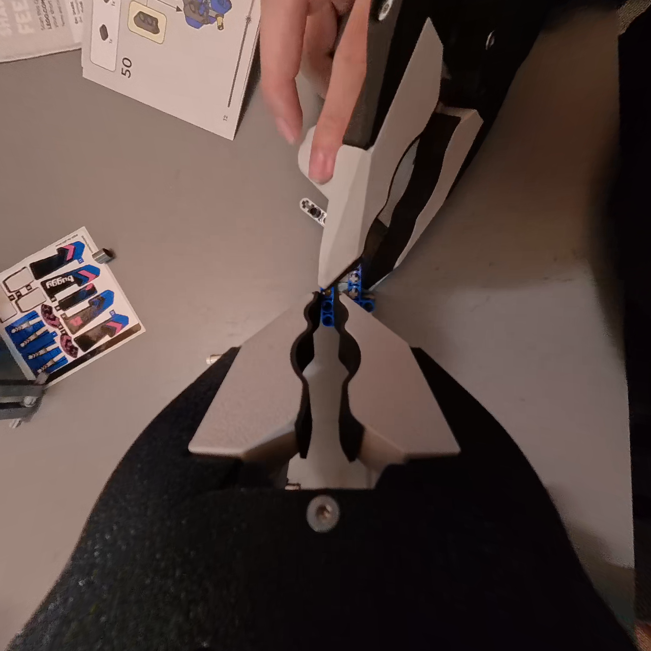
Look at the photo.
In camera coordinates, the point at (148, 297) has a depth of 182 mm.
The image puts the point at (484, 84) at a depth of 121 mm.
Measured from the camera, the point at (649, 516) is 225 mm away.
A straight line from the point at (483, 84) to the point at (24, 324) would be 296 mm long.
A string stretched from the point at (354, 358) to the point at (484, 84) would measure 135 mm.
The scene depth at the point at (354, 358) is 96 mm.
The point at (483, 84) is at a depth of 121 mm.
